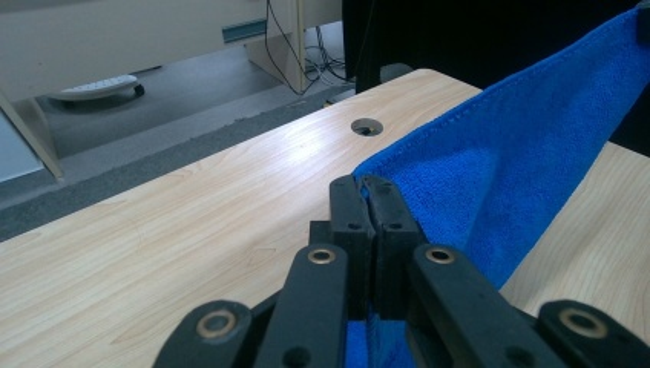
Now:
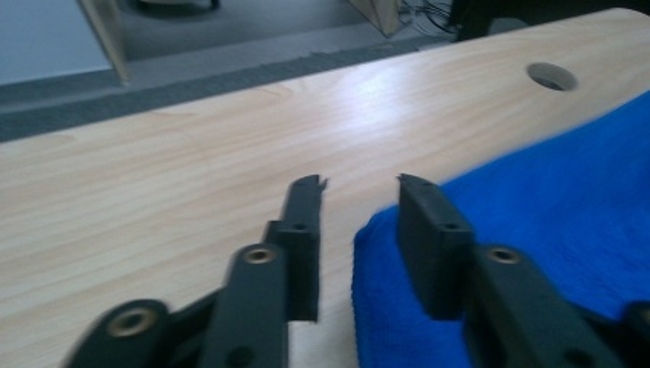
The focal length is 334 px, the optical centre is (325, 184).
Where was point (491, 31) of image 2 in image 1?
[381, 78]
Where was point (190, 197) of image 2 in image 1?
[128, 253]
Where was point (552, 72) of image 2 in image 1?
[367, 124]
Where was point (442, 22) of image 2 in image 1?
[344, 74]
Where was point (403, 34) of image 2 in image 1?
[314, 89]
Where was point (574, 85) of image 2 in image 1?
[380, 130]
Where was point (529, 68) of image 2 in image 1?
[352, 124]
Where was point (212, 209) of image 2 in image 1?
[143, 257]
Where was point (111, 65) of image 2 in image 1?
[42, 165]
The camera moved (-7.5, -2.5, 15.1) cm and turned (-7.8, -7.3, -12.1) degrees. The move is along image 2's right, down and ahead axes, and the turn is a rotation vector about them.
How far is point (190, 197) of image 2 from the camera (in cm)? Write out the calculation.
In image 1: (128, 253)
Lens distortion: small
Corrected for the turn = (128, 253) rotated by (7.8, 7.3, 12.1) degrees = (179, 169)
Disparity in y = 169 - 197 = -28 px
Pixels from centre = 169 - 184 = -15 px
Depth = (focal length * move down - pixels from centre * move ahead) / disparity = (334 * (-2.5) - (-15) * 15.1) / (-28) = (-835 - (-226.5)) / (-28) = -608.5 / (-28) = 21.7 cm
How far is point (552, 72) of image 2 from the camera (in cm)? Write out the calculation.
In image 1: (367, 124)
Lens distortion: small
Corrected for the turn = (367, 124) rotated by (7.8, 7.3, 12.1) degrees = (431, 89)
Disparity in x = 431 - 552 = -121 px
Pixels from centre = 431 - 325 = 106 px
Depth = (focal length * move right - pixels from centre * move ahead) / disparity = (334 * (-7.5) - 106 * 15.1) / (-121) = (-2505 - 1600.6) / (-121) = -4105.6 / (-121) = 33.9 cm
